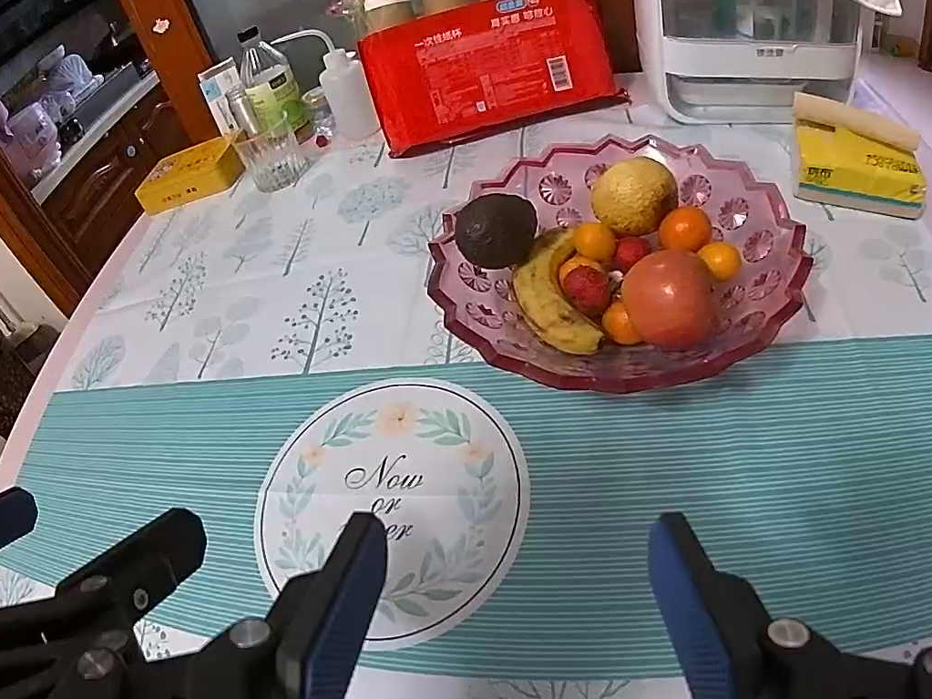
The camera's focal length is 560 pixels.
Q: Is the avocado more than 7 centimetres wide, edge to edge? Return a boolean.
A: False
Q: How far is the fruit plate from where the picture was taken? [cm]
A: 40.8
